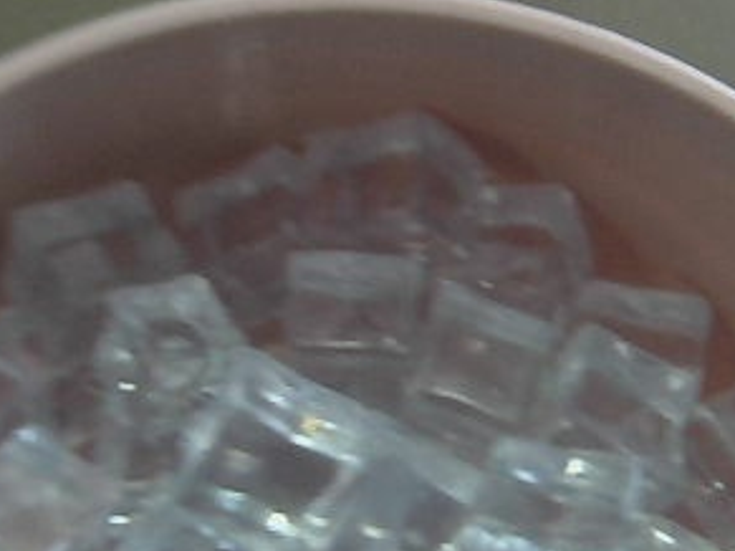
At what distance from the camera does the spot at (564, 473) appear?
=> roughly 19.6 cm
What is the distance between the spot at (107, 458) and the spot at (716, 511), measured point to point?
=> roughly 10.1 cm
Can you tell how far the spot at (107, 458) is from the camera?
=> roughly 19.1 cm
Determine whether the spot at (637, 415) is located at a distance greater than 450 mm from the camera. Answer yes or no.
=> no
